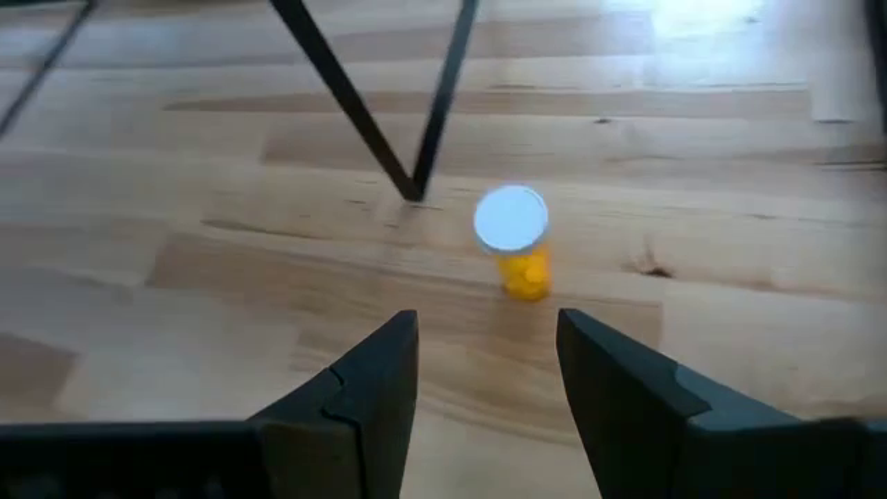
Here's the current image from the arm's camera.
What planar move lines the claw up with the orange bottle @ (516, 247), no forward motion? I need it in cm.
Needs 1.1 cm right and 0.2 cm up to point at the orange bottle @ (516, 247).
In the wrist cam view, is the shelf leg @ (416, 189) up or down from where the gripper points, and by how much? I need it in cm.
Move 0.2 cm up.
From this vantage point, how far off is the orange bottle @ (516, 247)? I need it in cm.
The depth is 15.4 cm.
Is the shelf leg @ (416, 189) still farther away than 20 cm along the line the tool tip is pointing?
no
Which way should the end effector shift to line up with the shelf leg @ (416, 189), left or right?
The shelf leg @ (416, 189)? left.
